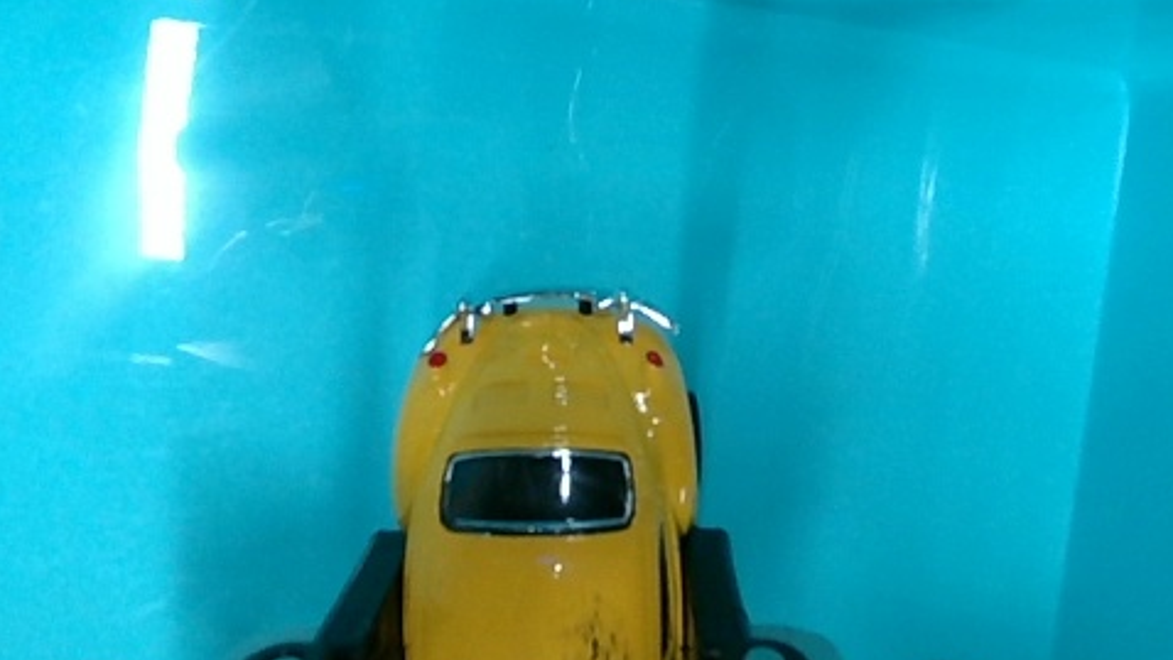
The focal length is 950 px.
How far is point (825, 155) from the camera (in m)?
0.20
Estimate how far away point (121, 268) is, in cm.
17.4
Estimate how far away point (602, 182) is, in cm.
18.9
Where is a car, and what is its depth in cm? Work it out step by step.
Position in the image: (543, 482)
Endpoints: (406, 545), (680, 545)
Size in pixels = 680 − 406 = 274 px
Real size ≈ 3.8 cm
Depth = focal length × real size / size in pixels = 950 × 3.8 / 274 = 13.2 cm
